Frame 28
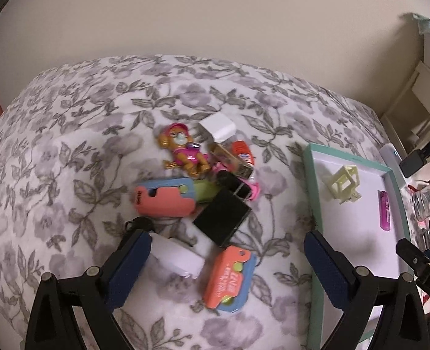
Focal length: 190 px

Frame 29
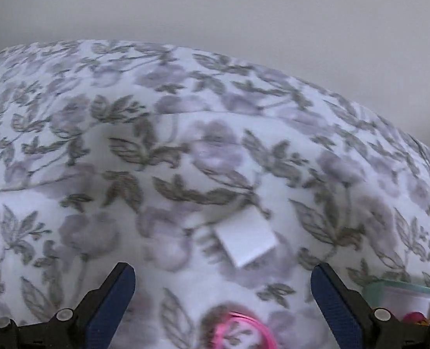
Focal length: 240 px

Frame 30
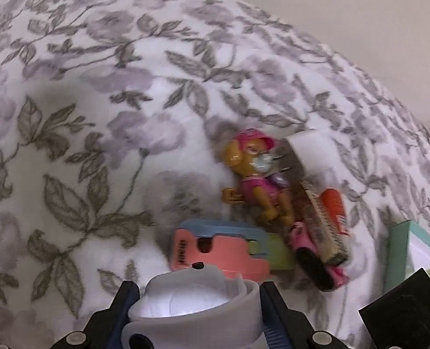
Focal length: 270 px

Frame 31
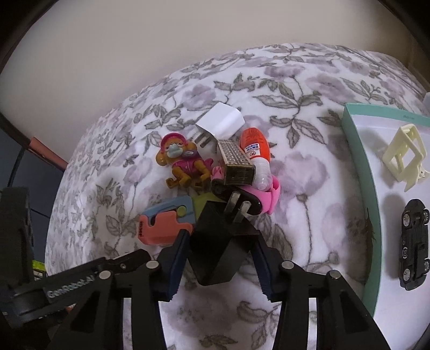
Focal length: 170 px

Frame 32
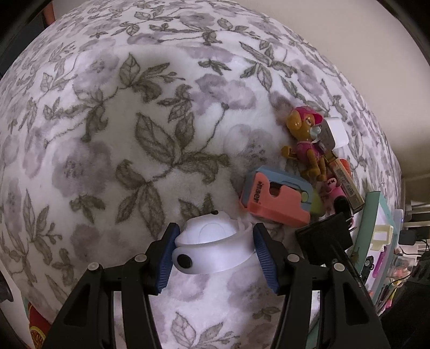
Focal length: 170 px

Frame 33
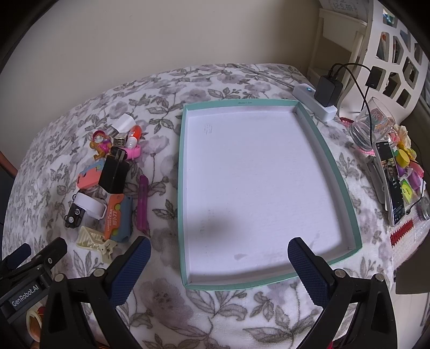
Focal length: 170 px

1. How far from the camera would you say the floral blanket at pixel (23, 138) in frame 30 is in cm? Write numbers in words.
Nineteen centimetres.
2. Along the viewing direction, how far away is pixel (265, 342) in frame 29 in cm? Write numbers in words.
Sixteen centimetres.
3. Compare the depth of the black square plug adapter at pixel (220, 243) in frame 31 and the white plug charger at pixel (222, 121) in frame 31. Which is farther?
The white plug charger.
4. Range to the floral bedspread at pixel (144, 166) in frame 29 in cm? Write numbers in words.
Twenty-four centimetres.
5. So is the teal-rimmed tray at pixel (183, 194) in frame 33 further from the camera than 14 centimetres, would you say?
Yes.
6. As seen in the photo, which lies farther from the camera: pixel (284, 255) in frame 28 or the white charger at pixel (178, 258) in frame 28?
Pixel (284, 255) in frame 28.
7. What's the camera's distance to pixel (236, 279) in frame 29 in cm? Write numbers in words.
Nineteen centimetres.
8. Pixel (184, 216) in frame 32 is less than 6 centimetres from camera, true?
No.
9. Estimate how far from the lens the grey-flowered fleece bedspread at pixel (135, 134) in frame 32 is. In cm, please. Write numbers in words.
Thirteen centimetres.
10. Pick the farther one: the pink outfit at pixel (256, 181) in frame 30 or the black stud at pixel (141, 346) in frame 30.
The pink outfit.
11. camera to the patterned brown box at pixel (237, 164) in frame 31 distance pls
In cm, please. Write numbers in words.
Eleven centimetres.
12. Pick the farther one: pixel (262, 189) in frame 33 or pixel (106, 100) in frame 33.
Pixel (106, 100) in frame 33.
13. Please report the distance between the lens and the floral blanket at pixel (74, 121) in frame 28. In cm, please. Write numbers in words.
Twenty-eight centimetres.
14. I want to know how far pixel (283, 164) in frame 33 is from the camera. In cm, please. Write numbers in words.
Twenty-four centimetres.
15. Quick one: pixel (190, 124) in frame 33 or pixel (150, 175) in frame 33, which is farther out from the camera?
Pixel (190, 124) in frame 33.
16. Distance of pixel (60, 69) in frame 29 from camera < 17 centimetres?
No.
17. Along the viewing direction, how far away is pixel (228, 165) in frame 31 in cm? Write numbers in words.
Eleven centimetres.
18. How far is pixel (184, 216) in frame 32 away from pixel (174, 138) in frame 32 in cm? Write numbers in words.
Seven centimetres.
